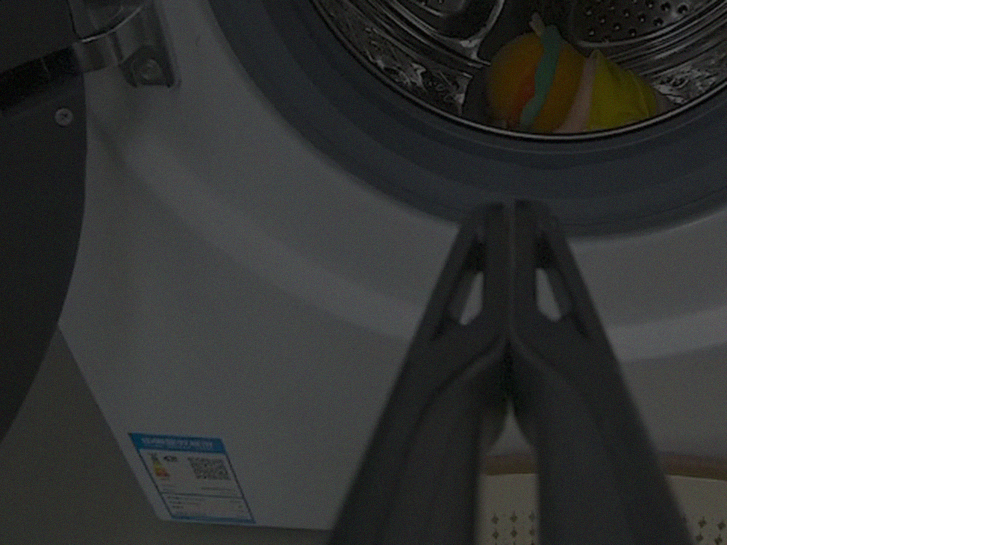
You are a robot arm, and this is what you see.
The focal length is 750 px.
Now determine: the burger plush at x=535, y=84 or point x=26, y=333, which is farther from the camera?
burger plush at x=535, y=84
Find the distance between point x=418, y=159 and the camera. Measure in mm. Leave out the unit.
405
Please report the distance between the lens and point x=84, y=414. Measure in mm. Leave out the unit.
798
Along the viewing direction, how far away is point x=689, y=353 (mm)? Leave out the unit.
412
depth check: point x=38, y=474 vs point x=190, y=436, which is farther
point x=38, y=474
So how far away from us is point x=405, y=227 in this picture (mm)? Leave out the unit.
428
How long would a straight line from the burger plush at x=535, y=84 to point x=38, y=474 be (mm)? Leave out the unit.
567
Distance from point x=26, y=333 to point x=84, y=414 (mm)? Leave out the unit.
442
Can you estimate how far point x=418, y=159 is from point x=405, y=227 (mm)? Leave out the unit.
43
